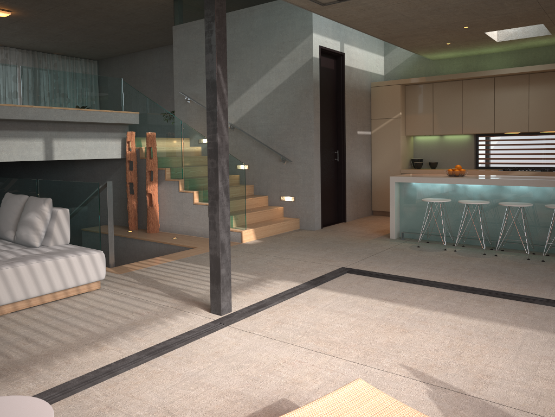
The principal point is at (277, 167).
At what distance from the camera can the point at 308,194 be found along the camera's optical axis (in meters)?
7.75

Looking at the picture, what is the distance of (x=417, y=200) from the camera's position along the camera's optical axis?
22.4 feet

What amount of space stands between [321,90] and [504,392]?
5.77 meters

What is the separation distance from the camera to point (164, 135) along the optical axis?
7815 millimetres

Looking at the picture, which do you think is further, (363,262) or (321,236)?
(321,236)

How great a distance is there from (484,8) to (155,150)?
5.10 meters

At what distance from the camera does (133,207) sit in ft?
26.2

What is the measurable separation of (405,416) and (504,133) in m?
7.49

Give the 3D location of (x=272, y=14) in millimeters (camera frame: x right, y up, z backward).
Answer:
(-86, 2578, -8041)

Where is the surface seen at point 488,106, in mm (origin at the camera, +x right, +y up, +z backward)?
(3597, 1049, -8183)

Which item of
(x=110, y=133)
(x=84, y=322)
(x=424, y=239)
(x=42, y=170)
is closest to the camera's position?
(x=84, y=322)

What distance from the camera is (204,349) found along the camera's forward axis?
10.6ft

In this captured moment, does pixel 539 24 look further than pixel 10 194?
Yes

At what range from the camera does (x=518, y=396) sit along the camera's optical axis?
8.41 feet

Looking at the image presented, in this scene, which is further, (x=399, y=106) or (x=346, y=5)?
(x=399, y=106)

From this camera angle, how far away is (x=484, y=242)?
6.31 metres

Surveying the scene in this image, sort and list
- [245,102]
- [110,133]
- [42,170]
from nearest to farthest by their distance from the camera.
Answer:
[110,133] < [245,102] < [42,170]

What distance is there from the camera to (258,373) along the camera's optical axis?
2871 millimetres

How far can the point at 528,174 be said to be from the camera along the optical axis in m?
7.64

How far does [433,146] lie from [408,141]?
47 centimetres

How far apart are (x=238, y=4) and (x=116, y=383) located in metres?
7.08

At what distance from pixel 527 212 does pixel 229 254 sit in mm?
4101

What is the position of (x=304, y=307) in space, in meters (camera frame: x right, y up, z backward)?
(0.23, -1.18, -4.06)
